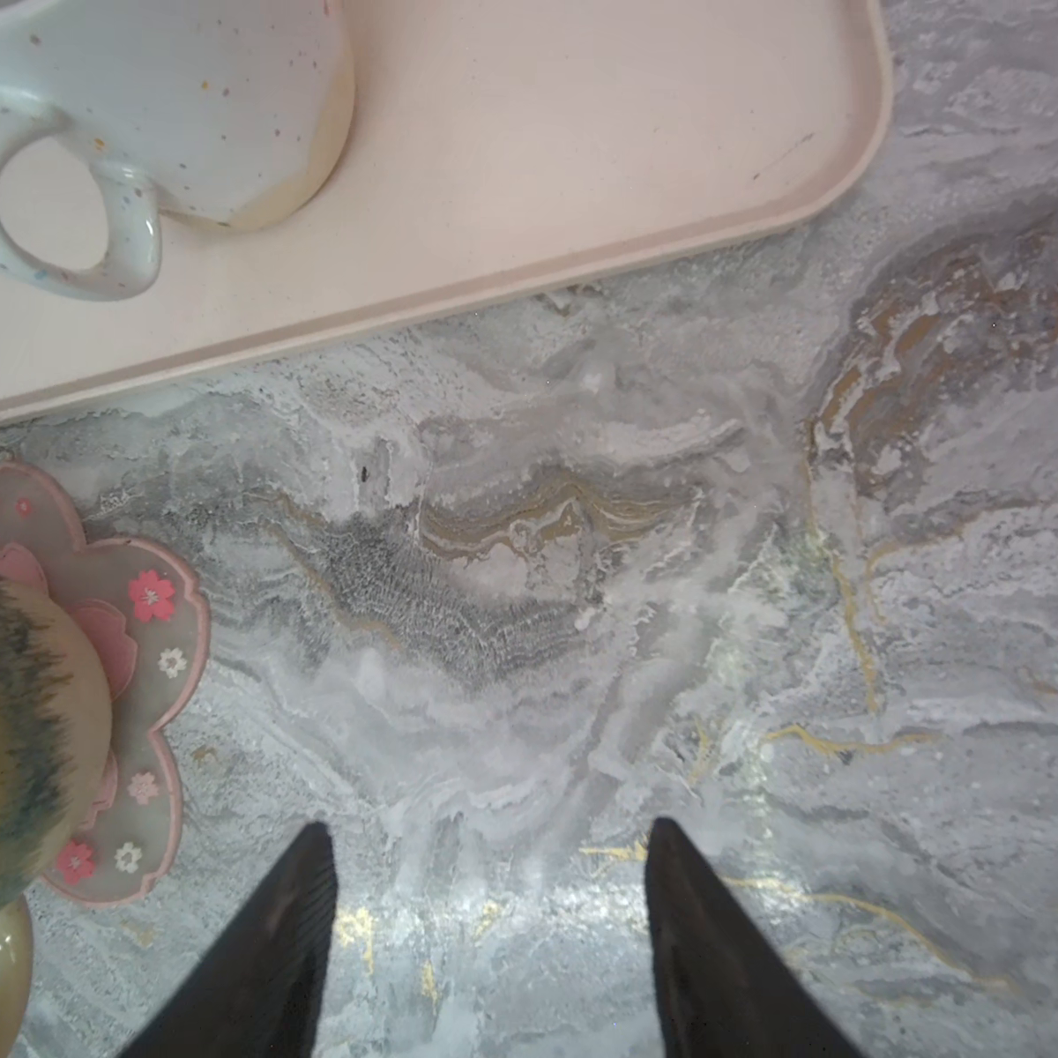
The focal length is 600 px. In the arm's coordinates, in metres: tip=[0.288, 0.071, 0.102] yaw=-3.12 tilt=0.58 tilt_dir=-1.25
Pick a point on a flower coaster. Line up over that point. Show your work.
Flower coaster: at (148, 642)
Where the gripper would land: (536, 714)
Offset right in the picture ≈ -0.136 m
Offset up in the picture ≈ 0.019 m
Picture right, in the arm's axes = (cos(yaw), sin(yaw)) = (cos(-3.12), sin(-3.12)) = (-1.000, -0.022)
Picture up, in the arm's axes = (-sin(yaw), cos(yaw)) = (0.022, -1.000)
Move = offset right · picture right + offset up · picture up = -0.136 · (-1.000, -0.022) + 0.019 · (0.022, -1.000) = (0.136, -0.016) m
Target = tip + move = (0.288, 0.071) + (0.136, -0.016) = (0.424, 0.055) m
Length of the move = √(0.136² + (-0.016)²) = 0.137 m
Already lined up (within 0.02 m)? 0.137 ≥ 0.02, so no
